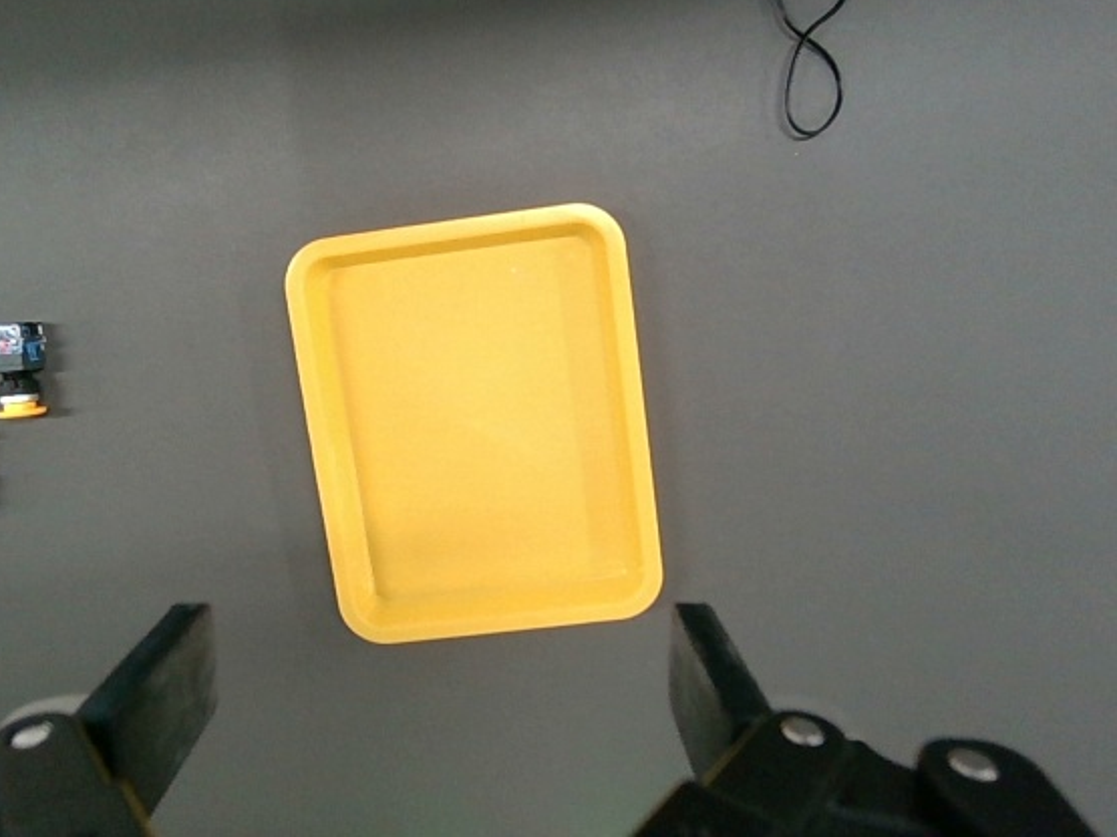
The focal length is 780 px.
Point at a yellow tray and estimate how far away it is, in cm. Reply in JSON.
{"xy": [465, 349], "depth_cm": 63.5}
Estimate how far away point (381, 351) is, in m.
0.640
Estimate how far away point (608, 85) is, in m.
0.605
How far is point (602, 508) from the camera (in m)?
0.645
